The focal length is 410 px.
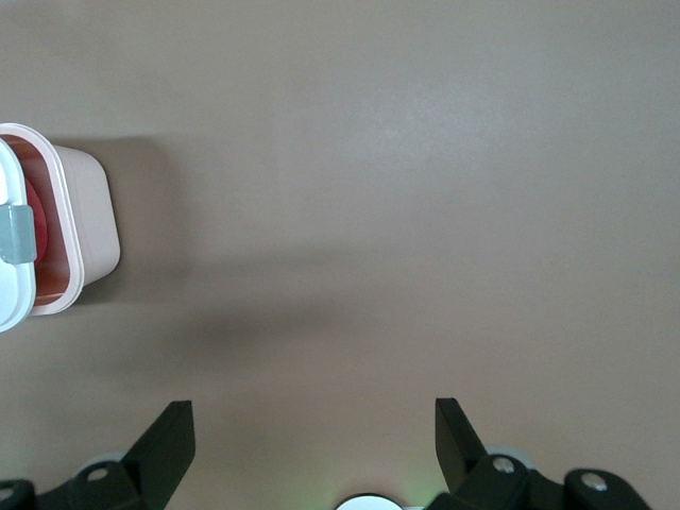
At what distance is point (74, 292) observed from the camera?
511 millimetres

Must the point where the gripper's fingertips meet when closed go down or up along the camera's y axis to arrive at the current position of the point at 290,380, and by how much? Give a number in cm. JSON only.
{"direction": "down", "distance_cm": 14.4}

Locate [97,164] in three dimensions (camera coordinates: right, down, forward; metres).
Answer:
(-0.360, -0.136, 0.598)

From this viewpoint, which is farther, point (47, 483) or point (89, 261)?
point (47, 483)

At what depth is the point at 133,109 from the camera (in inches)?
23.84

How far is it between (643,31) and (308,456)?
2.653ft

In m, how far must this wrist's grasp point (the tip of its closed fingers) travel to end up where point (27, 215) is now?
0.468

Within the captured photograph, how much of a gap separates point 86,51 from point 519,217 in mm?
678

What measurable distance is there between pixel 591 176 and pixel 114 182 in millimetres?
711

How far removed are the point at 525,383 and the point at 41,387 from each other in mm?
810

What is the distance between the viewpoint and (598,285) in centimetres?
61.8

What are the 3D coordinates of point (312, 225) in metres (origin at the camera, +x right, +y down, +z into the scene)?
(-0.045, -0.047, 0.624)

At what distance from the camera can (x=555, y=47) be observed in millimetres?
561

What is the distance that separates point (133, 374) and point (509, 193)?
0.668 m

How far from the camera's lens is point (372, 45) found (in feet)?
1.879

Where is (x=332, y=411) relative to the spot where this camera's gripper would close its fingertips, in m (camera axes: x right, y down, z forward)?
(-0.007, 0.197, 0.516)

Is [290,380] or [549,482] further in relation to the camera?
[290,380]

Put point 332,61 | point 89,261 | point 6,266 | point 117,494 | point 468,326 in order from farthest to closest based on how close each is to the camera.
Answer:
point 468,326 → point 332,61 → point 89,261 → point 6,266 → point 117,494

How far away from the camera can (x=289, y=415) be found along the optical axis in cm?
68.6

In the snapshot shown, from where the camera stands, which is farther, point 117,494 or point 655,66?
point 655,66

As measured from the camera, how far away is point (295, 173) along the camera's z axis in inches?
24.06

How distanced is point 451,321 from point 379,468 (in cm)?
28.5

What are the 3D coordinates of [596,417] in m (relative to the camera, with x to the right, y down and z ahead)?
(0.411, 0.259, 0.658)

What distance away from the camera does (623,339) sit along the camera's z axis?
632mm

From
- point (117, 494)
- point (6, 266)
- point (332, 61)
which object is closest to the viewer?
point (117, 494)

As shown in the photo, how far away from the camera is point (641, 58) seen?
558mm

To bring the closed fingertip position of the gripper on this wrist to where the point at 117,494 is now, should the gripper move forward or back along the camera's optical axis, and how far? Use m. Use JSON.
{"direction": "back", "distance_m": 0.068}
